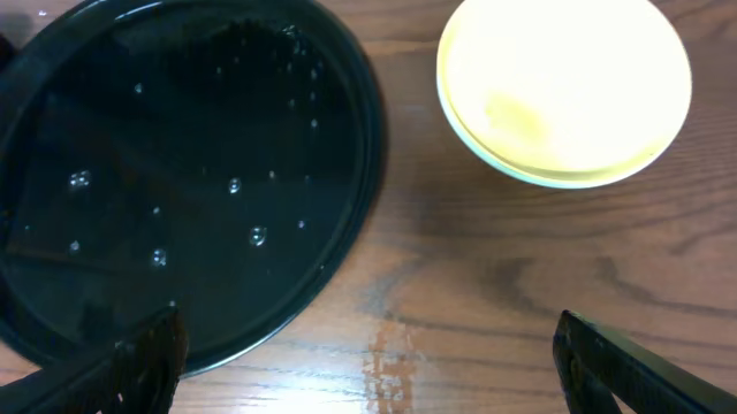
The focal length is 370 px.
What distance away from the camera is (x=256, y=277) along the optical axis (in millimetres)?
283

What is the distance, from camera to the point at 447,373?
256 mm

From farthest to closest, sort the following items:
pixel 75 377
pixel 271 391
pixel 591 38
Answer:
pixel 591 38, pixel 271 391, pixel 75 377

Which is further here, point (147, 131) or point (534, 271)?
point (147, 131)

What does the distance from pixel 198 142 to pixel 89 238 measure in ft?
0.387

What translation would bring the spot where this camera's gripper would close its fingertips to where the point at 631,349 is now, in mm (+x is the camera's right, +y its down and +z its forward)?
(52, -7, -23)

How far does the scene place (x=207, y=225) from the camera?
11.77 inches

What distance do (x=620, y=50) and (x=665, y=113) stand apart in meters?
0.067

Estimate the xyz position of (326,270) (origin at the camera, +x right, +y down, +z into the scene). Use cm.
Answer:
(-2.8, 4.8, 27.5)

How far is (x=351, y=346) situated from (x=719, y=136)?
323mm

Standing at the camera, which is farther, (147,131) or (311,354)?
(147,131)

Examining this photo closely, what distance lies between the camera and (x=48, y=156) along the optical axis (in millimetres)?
328

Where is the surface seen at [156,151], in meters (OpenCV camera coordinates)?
(-0.181, -0.047, 0.321)

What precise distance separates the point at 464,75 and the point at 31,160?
0.383 metres

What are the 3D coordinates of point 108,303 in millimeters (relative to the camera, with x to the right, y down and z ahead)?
(-199, 76, 287)

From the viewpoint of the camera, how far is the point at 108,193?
0.314 metres

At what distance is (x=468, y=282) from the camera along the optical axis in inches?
10.69

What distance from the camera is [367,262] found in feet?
0.924

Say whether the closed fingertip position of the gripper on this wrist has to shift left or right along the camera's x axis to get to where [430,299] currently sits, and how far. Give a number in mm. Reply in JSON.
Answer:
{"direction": "right", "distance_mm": 47}

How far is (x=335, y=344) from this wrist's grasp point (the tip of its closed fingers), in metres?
0.186

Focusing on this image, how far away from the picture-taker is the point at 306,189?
0.300m

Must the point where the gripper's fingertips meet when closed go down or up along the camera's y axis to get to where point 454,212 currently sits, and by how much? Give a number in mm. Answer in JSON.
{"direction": "up", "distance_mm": 30}

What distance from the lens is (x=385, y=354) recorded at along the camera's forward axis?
26.3cm

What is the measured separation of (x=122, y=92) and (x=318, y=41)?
0.610 feet

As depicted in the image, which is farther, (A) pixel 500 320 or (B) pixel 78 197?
(B) pixel 78 197

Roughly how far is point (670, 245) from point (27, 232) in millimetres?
506

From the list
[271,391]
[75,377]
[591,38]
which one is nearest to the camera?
[75,377]
